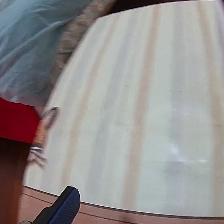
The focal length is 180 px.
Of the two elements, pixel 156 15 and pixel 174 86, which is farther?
pixel 156 15

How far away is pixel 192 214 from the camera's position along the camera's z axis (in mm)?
120

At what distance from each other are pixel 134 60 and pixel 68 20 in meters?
0.274

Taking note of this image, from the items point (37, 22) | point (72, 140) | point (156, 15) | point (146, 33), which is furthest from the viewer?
point (37, 22)

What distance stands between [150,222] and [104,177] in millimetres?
66

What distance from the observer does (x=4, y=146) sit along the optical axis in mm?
1128

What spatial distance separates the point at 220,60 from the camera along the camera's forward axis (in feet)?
0.600

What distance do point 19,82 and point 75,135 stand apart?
0.186m

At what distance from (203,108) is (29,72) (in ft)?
1.007

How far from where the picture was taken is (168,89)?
19.5cm

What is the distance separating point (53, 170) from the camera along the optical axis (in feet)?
0.705

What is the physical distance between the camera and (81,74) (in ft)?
0.939

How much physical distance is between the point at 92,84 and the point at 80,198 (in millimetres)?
156

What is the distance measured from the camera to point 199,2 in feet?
0.873

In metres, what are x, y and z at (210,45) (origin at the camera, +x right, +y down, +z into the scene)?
(0.125, -0.094, 0.202)

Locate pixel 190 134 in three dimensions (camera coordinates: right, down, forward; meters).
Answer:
(0.074, 0.020, 0.157)

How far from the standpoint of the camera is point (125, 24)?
1.033ft

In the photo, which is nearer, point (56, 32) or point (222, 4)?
point (222, 4)

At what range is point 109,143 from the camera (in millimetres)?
195

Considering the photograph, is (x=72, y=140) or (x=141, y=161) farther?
(x=72, y=140)

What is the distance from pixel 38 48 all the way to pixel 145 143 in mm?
286

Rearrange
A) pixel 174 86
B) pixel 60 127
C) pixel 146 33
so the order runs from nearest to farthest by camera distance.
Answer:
1. pixel 174 86
2. pixel 60 127
3. pixel 146 33

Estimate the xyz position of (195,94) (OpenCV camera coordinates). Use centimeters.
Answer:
(8.8, -2.1, 17.6)
